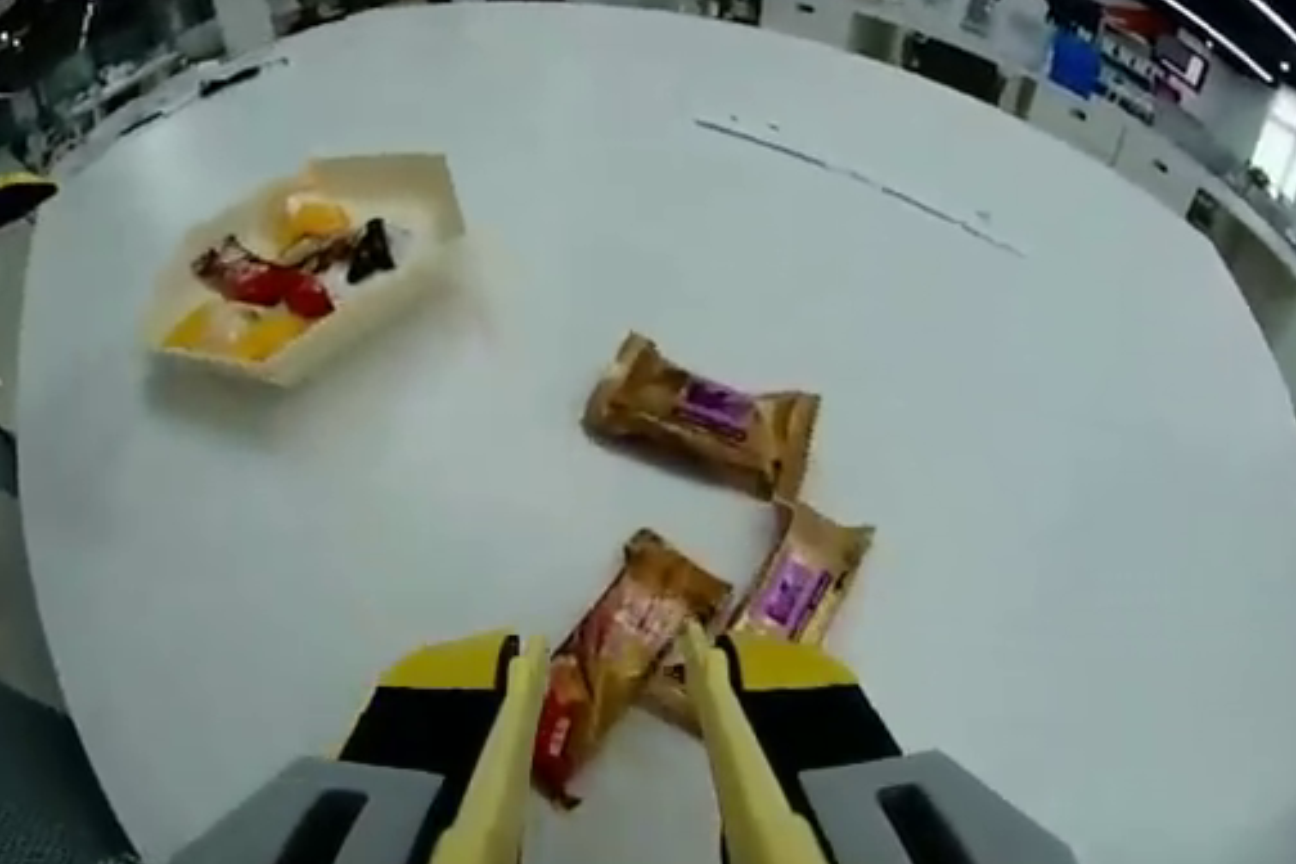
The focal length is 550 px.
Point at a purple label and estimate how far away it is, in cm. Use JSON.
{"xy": [716, 407], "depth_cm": 19.0}
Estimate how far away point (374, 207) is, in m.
0.32
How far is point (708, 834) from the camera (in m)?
0.12
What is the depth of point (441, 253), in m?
0.24
